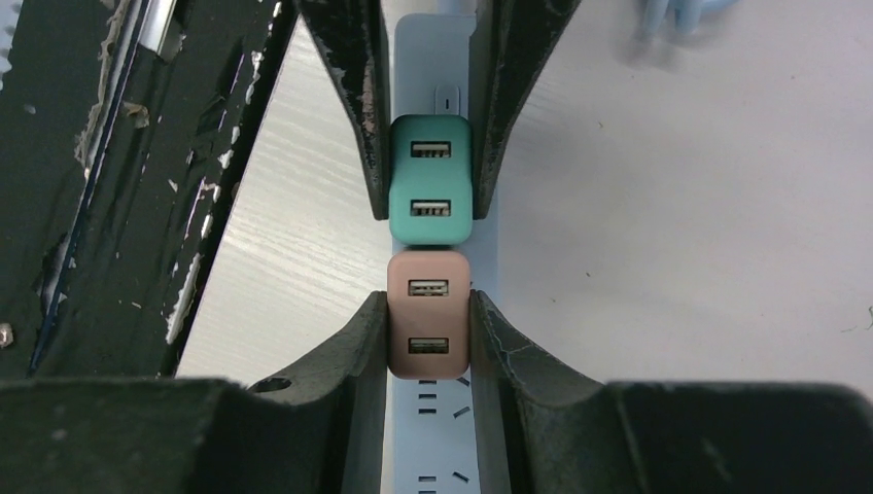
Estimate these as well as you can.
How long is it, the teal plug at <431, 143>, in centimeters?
3.9 centimeters end to end.
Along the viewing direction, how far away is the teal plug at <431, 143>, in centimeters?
Around 13.4 centimeters.
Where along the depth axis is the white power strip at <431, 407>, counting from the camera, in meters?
That's 0.191 meters.
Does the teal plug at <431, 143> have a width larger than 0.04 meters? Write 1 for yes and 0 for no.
0
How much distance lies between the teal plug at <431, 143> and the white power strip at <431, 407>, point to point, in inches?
approx 4.5 inches
